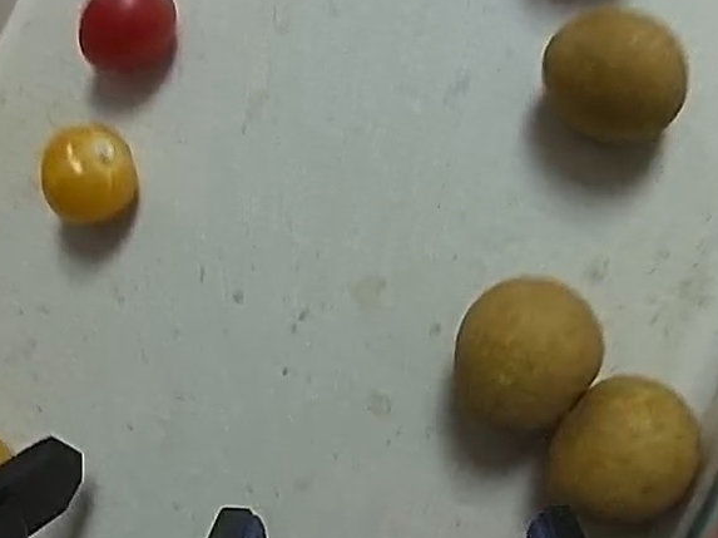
(1) I'm trying to figure out the layout here. Is the brown fruit at <615, 72> on the left or the right of the red cherry tomato at <129, 15> in the photo?
Solution: right
(2) For the red cherry tomato at <129, 15>, the stationary target, which direction must the tan round fruit at <525, 349> be moved horizontally in the image?
Solution: left
(3) Moving the tan round fruit at <525, 349> toward the brown fruit at <615, 72>: up or down, as seen in the picture?
Solution: up
